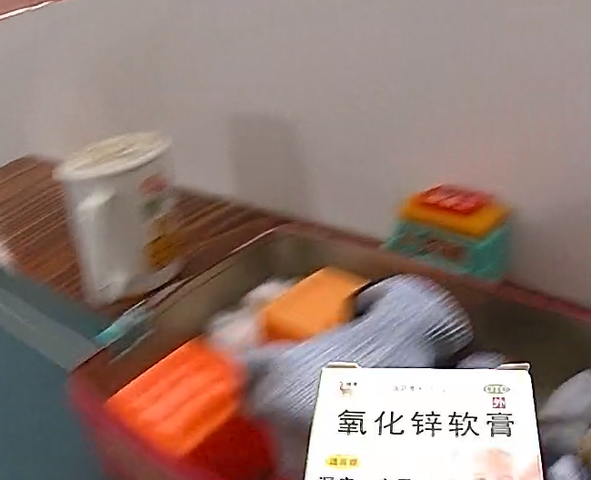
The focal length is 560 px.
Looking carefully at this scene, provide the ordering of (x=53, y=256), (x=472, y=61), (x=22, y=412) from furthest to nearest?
(x=53, y=256) > (x=472, y=61) > (x=22, y=412)

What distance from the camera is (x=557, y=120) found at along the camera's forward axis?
12.99 inches

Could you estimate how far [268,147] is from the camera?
500 mm

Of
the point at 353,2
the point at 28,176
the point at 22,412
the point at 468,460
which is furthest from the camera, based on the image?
the point at 28,176

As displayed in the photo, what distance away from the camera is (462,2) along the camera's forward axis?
34.0 cm

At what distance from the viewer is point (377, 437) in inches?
3.78

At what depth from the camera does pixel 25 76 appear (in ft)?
2.421

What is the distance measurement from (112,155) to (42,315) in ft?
0.427

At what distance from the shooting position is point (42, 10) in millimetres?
654

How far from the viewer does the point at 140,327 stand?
0.918ft

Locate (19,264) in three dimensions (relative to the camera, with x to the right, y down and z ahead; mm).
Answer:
(-262, 10, 483)

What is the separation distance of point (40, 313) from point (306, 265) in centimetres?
21.6

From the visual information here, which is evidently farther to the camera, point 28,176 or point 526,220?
point 28,176

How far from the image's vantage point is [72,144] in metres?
0.715

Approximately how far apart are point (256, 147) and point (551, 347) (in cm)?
32.3

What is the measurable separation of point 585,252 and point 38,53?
0.714 m

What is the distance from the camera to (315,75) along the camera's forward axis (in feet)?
1.439

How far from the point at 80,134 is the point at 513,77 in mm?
553

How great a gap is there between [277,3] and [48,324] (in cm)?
30.1

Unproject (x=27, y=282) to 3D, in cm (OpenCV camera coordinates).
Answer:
(-23.5, 2.5, 44.8)

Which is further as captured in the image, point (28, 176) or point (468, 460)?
point (28, 176)

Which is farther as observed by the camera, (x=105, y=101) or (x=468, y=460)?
(x=105, y=101)

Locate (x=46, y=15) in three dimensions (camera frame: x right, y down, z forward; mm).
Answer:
(-339, -305, 651)
